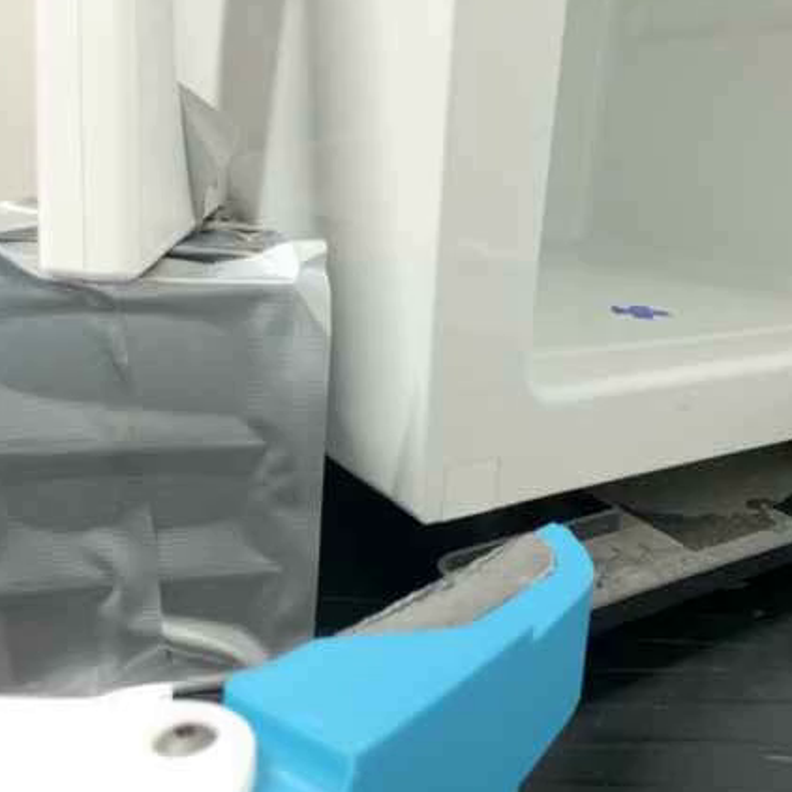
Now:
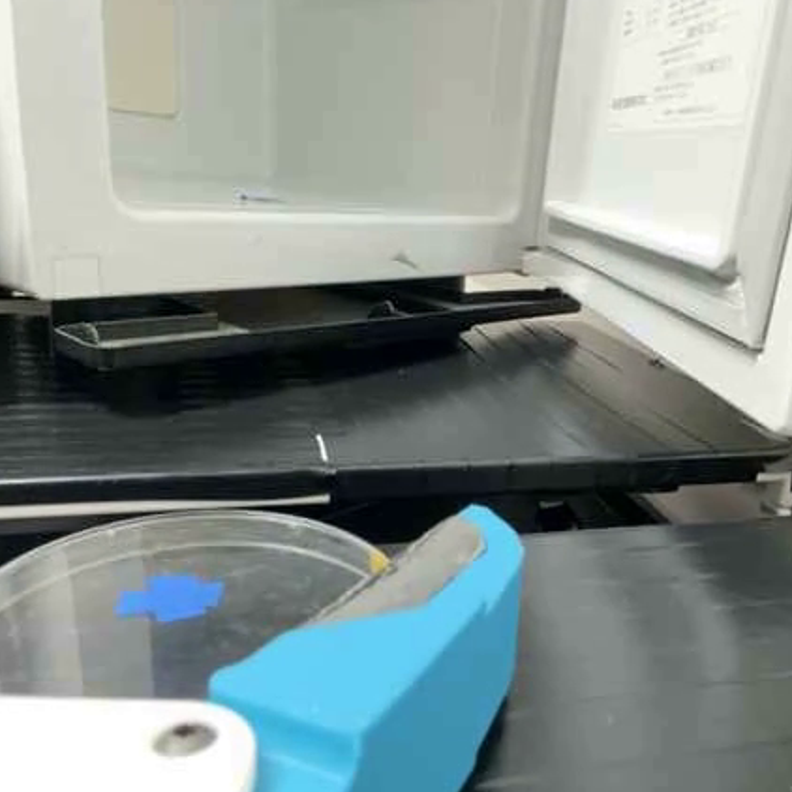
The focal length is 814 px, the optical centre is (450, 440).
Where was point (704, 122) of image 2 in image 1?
out of view
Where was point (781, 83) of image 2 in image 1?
out of view
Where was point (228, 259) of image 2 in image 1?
[645, 437]
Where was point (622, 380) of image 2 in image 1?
out of view
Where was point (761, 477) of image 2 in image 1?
out of view
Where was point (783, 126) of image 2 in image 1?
out of view
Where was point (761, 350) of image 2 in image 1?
out of view
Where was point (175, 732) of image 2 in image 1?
on the gripper
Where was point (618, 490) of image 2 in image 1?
out of view
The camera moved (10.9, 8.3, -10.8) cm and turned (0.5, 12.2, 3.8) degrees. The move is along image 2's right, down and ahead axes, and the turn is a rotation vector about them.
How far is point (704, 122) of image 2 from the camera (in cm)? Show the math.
Match in image 1: out of view, so can't triangulate
Estimated depth ≈ 29.9 cm
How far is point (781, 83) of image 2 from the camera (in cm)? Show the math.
Match in image 1: out of view, so can't triangulate
Estimated depth ≈ 23.6 cm
